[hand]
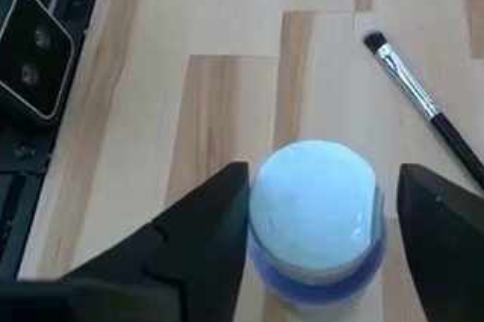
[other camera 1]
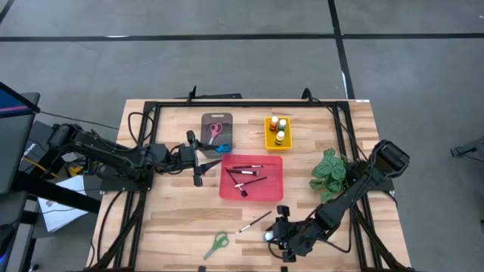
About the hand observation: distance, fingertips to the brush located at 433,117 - 111 mm
